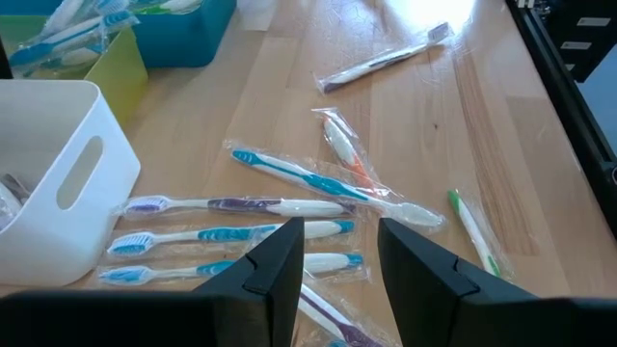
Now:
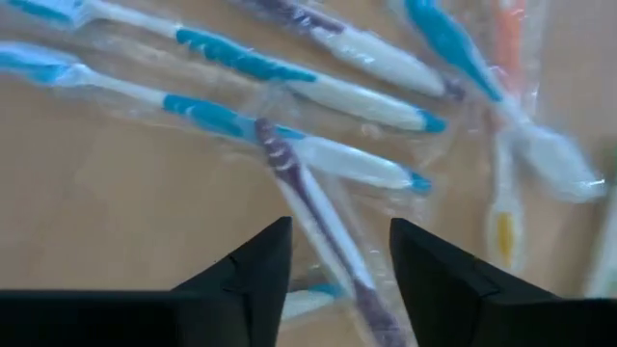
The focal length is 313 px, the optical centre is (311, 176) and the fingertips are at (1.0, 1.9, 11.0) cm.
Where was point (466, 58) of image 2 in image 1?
[343, 189]
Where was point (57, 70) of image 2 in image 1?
[136, 276]
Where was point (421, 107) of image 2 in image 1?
[336, 220]
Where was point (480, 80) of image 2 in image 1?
[357, 196]
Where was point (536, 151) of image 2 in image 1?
[403, 215]
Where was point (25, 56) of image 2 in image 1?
[119, 274]
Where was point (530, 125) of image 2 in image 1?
[393, 205]
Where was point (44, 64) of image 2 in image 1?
[130, 273]
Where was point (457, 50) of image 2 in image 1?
[338, 188]
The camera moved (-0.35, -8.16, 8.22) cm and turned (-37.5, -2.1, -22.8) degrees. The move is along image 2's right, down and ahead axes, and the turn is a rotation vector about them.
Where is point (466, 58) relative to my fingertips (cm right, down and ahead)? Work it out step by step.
Match in image 1: (343, 189)
Lens distortion: small
With the camera's turn undone = (343, 189) rotated by (37.5, 2.1, 22.8) degrees = (400, -19)
Disparity in y = -19 - 58 = -77 px
Pixels from centre = -19 - 176 = -195 px
Depth = (focal length * move down - pixels from centre * move ahead) / disparity = (313 * (-8.16) - (-195) * 8.22) / (-77) = (-2554.08 - (-1602.9)) / (-77) = -951.18 / (-77) = 12.4 cm
Right of the camera = (x - centre x) * depth / focal length = (466 - 311) * 12.4 / 313 = 6.1 cm
Down from the camera = (y - centre y) * depth / focal length = (58 - 176) * 12.4 / 313 = -4.7 cm
Offset = (right, down, depth) - fingertips = (6.1, -4.7, 12.4) - (1.0, 1.9, 11.0) = (5.1, -6.6, 1.4) cm
Between the fingers? no
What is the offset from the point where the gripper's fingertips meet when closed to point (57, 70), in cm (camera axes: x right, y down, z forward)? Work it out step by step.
Match in image 1: (136, 276)
Lens distortion: small
With the camera's turn undone = (136, 276) rotated by (37.5, 2.1, 22.8) degrees = (154, -12)
Disparity in x = 154 - 57 = 97 px
Pixels from centre = 154 - 311 = -157 px
Depth = (focal length * move right - pixels from centre * move ahead) / disparity = (313 * (-0.35) - (-157) * 8.22) / 97 = (-109.55 - (-1290.54)) / 97 = 1180.99 / 97 = 12.2 cm
Right of the camera = (x - centre x) * depth / focal length = (57 - 311) * 12.2 / 313 = -9.9 cm
Down from the camera = (y - centre y) * depth / focal length = (70 - 176) * 12.2 / 313 = -4.1 cm
Offset = (right, down, depth) - fingertips = (-9.9, -4.1, 12.2) - (1.0, 1.9, 11.0) = (-10.9, -6.0, 1.2) cm
Between the fingers? no
